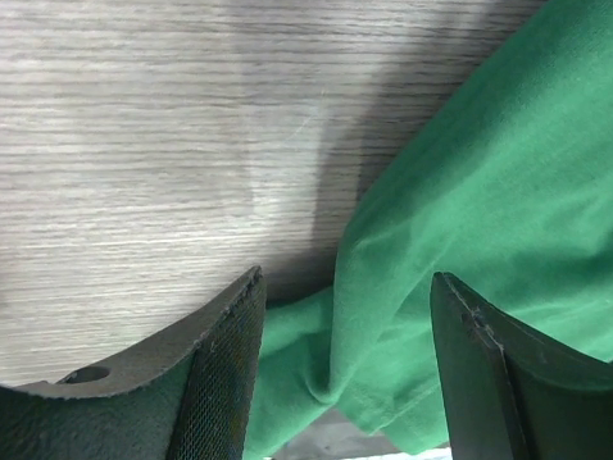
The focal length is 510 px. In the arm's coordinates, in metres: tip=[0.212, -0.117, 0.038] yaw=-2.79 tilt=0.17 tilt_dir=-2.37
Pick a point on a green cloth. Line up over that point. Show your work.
Green cloth: at (585, 185)
Where the gripper would land: (351, 275)
Gap right in the picture: about 0.079 m
Gap up in the picture: about 0.010 m
Picture right, in the arm's axes = (cos(yaw), sin(yaw)) = (cos(-2.79), sin(-2.79)) = (-0.939, -0.344)
Picture up, in the arm's axes = (-sin(yaw), cos(yaw)) = (0.344, -0.939)
Move = gap right * picture right + gap up * picture up = 0.079 * (-0.939, -0.344) + 0.010 * (0.344, -0.939) = (-0.071, -0.037) m
Target = tip + move = (0.212, -0.117) + (-0.071, -0.037) = (0.141, -0.154) m
Distance to move = sqrt((-0.071)^2 + (-0.037)^2) = 0.080 m
Lined up before moving (within 0.02 m)? 0.080 >= 0.02, so no
